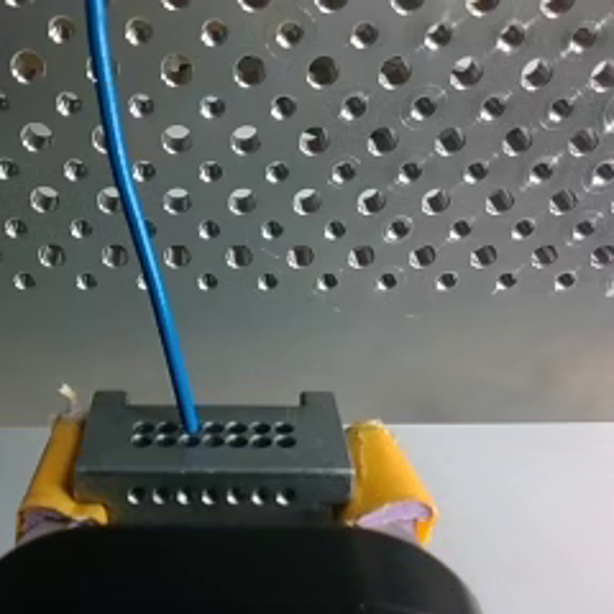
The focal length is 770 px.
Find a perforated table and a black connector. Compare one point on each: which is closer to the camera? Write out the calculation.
Perforated table: pixel (459, 193), depth ≈ 23.9 cm
Black connector: pixel (211, 448), depth ≈ 11.9 cm
Comparison: 11.9 < 23.9
Closer to the camera: black connector
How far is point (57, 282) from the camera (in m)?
0.253
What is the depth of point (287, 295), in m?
0.260
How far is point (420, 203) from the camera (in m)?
0.240
